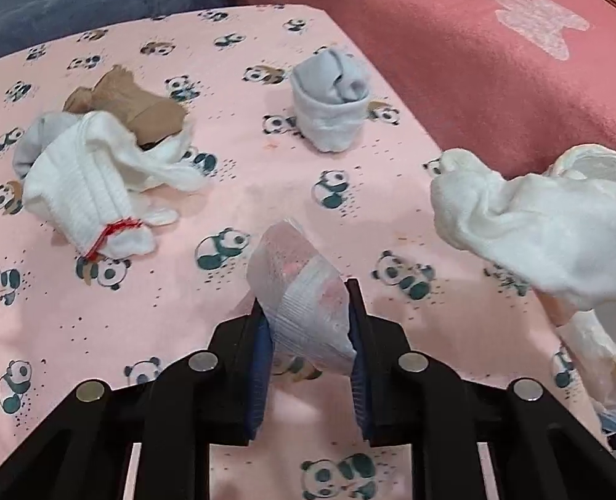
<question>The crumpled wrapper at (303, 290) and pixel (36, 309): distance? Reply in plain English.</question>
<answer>They're about 16.9 cm apart.</answer>
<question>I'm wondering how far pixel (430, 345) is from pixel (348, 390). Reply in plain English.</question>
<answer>Roughly 4.9 cm.</answer>
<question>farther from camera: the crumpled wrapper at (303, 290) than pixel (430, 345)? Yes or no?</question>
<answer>no</answer>
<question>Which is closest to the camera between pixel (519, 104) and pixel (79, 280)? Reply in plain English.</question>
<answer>Pretty sure it's pixel (79, 280).</answer>
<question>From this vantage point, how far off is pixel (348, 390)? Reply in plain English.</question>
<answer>Looks like 17.2 cm.</answer>
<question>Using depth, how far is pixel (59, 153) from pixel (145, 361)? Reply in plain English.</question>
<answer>Approximately 11.5 cm.</answer>
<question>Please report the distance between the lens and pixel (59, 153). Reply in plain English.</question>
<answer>16.4 cm, roughly.</answer>
